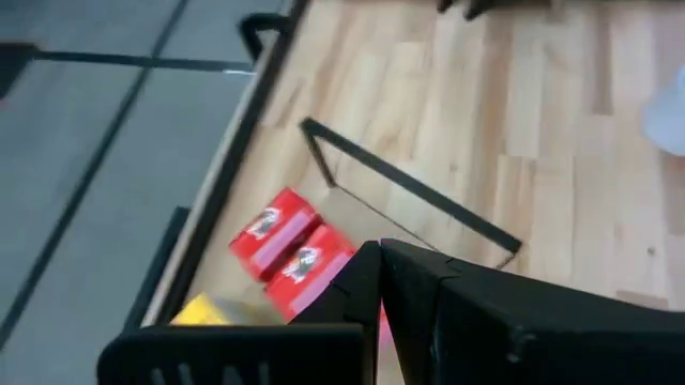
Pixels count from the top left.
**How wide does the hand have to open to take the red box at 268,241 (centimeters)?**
Around 4 cm, I'd say.

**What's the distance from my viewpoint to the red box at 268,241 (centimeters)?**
Its depth is about 27 cm.

